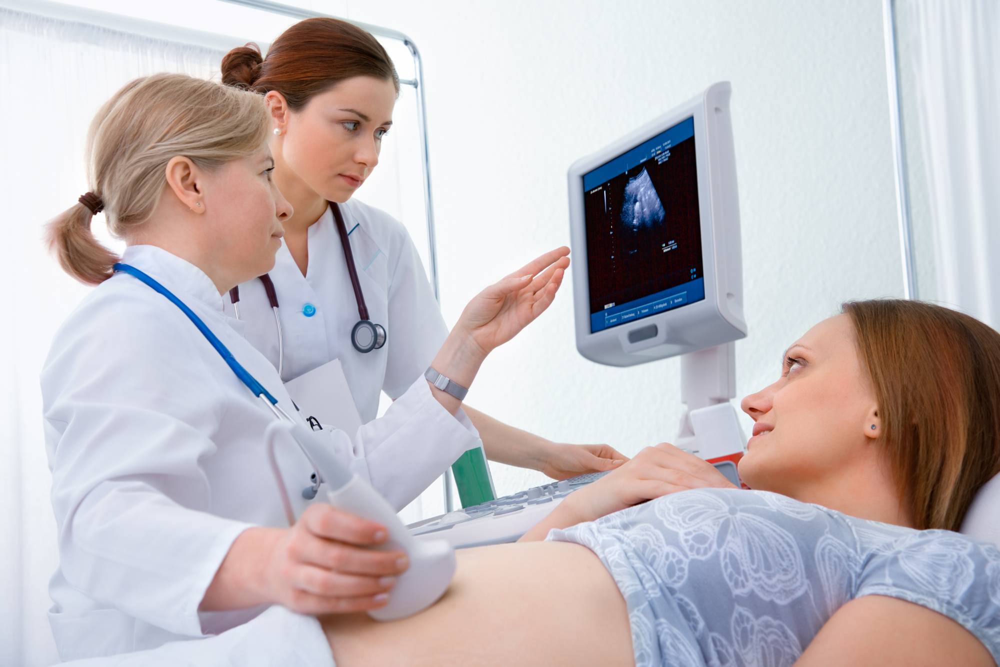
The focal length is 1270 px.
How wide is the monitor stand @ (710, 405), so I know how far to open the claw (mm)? That'd be about 71 millimetres.
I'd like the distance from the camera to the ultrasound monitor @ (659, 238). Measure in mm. Looks like 1901 millimetres.
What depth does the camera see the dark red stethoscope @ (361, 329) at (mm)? Roughly 1952 millimetres from the viewpoint.
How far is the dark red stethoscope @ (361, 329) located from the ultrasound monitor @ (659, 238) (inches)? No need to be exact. Just about 19 inches.
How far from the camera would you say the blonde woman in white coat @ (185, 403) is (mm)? Maybe 1378 millimetres.
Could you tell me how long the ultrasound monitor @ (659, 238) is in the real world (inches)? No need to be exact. Around 16 inches, longest side.
